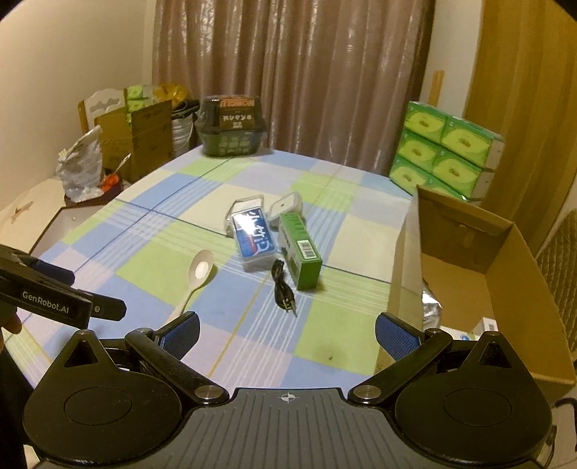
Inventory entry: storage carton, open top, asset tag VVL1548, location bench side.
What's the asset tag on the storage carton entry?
VVL1548
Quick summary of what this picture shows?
A black gripper faces a striped table with a few small items on it, with an open cardboard box on the right and brown curtains behind.
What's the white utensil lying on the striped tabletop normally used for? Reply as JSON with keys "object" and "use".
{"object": "spoon", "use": "scooping, stirring or eating food"}
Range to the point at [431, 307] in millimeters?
301 mm
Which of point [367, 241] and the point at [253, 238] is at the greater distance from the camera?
Point [367, 241]
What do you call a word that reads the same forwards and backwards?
It's called a palindrome.
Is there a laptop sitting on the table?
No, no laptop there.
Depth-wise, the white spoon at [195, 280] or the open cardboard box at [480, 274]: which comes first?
The white spoon
